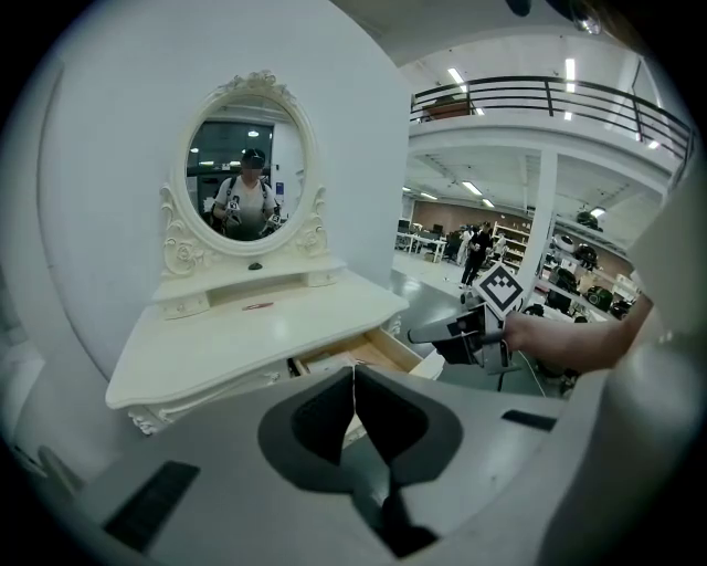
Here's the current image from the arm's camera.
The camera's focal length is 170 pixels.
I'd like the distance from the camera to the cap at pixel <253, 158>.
48.1 centimeters
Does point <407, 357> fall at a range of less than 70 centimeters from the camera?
yep
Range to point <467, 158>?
251.4 centimeters
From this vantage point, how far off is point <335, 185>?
70.7 centimeters
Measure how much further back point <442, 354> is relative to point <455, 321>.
4.6 centimeters
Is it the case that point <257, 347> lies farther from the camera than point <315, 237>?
nope
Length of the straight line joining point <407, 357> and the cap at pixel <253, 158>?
89.0 centimeters
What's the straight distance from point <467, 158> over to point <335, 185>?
370.7 centimeters
